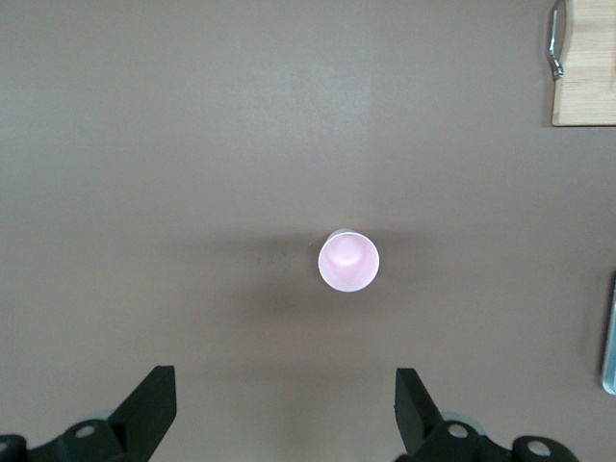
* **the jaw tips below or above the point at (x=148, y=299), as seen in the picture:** Below
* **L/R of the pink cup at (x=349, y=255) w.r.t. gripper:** Right
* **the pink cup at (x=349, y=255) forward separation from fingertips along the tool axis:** 15 inches
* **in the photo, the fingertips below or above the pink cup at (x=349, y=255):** Below
